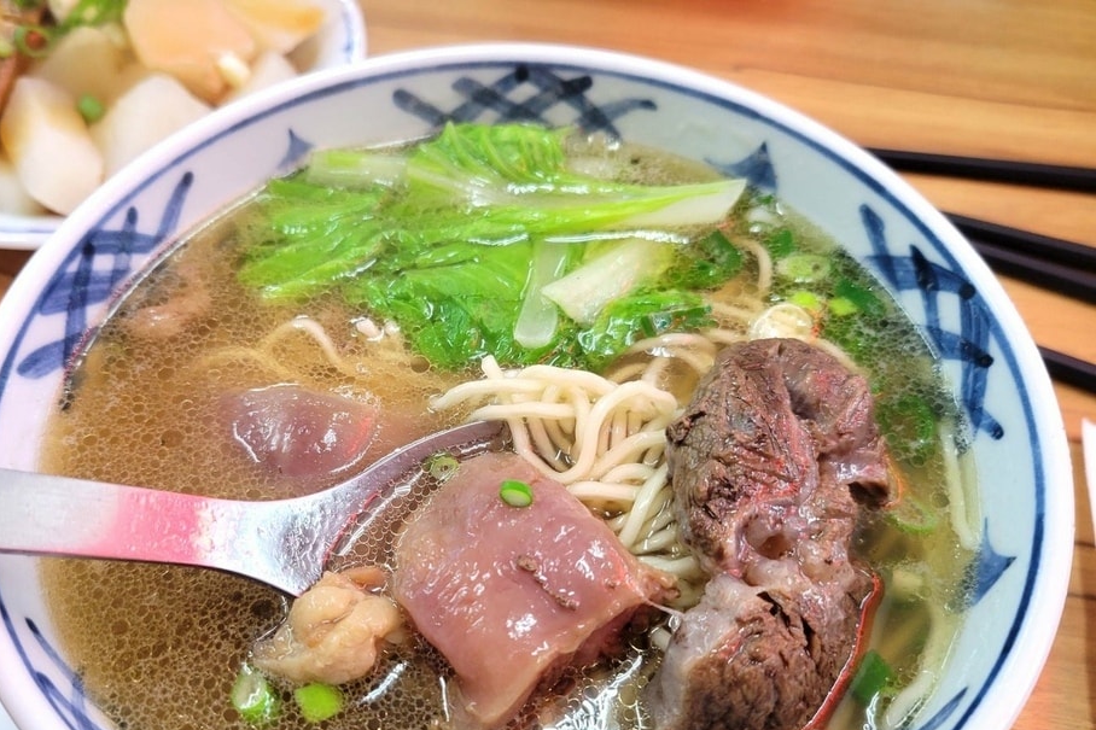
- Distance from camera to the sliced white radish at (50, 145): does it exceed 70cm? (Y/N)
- N
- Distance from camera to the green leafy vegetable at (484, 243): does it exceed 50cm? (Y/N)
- N
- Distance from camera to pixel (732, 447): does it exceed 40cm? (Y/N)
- N
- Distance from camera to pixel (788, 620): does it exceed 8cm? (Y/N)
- Y
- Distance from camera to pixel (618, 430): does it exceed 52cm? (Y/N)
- N
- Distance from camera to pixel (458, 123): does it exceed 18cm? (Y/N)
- Y
